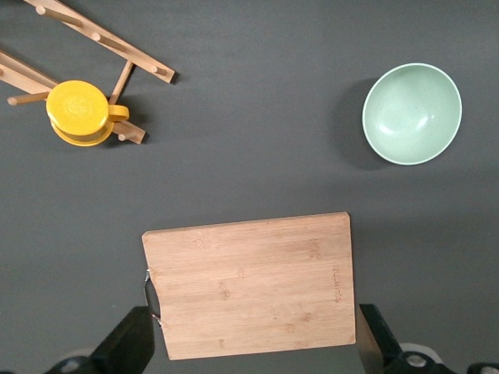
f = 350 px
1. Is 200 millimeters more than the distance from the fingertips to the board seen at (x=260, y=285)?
no
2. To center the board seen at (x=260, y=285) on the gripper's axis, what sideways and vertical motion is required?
19 millimeters left and 123 millimeters down
